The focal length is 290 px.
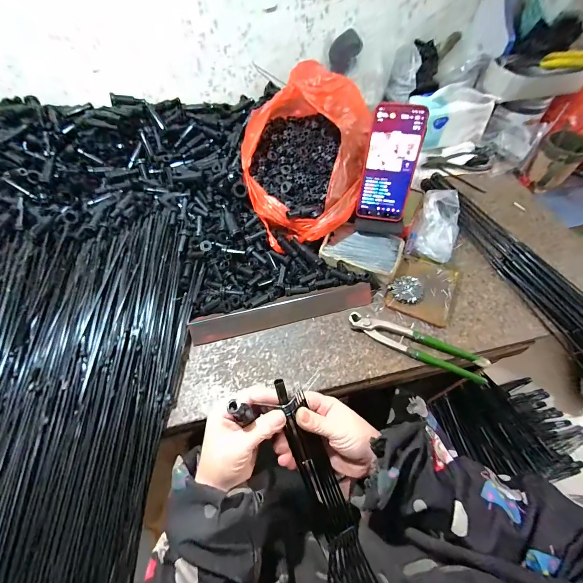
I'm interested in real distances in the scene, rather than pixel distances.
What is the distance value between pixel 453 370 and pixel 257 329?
11.39 inches

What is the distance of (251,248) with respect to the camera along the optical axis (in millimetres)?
474

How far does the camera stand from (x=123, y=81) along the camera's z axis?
1.970ft

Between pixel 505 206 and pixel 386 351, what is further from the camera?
pixel 505 206

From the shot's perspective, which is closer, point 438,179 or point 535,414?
point 438,179

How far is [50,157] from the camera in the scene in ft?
1.845

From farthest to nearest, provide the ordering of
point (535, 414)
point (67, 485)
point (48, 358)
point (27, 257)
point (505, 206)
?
point (535, 414) > point (505, 206) > point (27, 257) > point (48, 358) > point (67, 485)

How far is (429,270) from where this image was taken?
1.648 feet

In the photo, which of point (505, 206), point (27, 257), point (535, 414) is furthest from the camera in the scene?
point (535, 414)

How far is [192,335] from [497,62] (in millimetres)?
817

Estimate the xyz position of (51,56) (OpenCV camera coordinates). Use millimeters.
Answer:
(-454, -445, 546)

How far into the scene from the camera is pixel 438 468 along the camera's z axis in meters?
0.306

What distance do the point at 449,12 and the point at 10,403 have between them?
1.085 metres

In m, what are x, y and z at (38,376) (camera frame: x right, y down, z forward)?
(-0.347, 0.117, 0.397)

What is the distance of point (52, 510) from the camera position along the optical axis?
1.089 feet

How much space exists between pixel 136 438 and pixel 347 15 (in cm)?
85.6

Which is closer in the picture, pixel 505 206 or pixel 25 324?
pixel 25 324

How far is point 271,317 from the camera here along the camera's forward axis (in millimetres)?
464

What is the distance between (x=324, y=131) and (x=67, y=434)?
61.4 centimetres

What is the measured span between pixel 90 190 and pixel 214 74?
36.1 centimetres

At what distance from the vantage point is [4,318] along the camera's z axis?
43.3cm

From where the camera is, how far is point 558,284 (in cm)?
46.5

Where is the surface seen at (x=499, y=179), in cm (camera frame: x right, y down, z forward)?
(46.7, -25.3, 65.0)
